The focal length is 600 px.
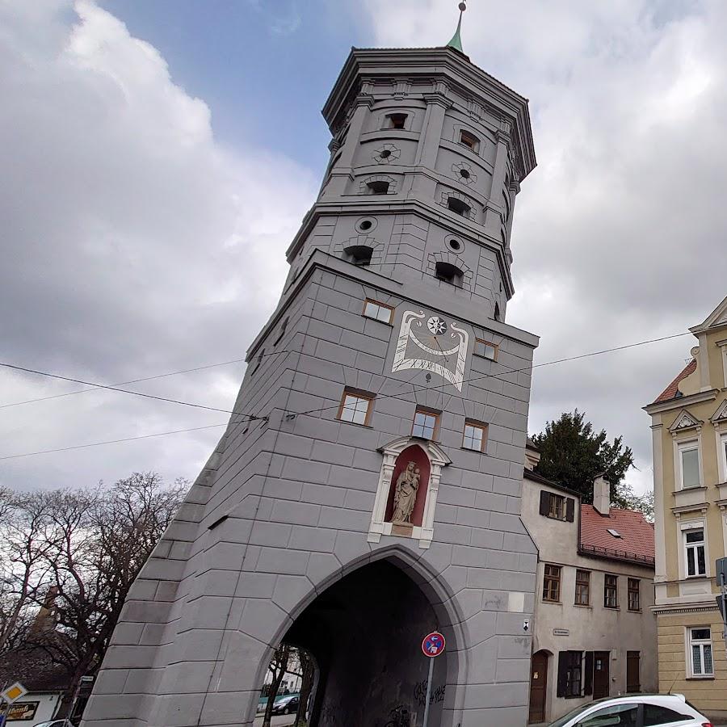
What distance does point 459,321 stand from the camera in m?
18.4

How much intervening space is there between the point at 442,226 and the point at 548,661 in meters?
14.9

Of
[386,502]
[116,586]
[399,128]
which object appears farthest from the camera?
[116,586]

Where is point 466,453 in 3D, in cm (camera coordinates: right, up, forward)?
(288, -252, 1675)

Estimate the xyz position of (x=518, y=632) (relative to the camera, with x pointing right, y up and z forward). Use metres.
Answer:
(4.03, -6.98, 15.50)

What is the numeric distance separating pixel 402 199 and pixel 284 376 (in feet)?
26.1

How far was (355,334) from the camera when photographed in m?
16.7

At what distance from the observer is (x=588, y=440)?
126ft

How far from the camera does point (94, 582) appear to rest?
30.0 m

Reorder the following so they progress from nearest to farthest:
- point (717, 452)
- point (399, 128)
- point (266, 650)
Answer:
point (266, 650)
point (717, 452)
point (399, 128)

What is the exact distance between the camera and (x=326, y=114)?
86.8 feet

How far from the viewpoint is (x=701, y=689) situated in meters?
16.7

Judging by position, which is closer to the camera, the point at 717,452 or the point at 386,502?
the point at 386,502

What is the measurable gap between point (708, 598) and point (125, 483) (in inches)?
1097

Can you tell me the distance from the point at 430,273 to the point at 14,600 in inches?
1049

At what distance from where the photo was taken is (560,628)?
20281mm

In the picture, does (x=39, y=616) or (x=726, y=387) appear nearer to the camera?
(x=726, y=387)

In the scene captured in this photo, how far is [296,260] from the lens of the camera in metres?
22.2

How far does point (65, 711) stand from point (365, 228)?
3158 cm

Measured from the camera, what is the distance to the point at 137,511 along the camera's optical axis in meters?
32.7

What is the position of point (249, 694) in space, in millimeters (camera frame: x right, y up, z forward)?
(-2391, -6920, 12516)

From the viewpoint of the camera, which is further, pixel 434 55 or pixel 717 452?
pixel 434 55

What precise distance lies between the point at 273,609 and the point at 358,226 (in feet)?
40.8
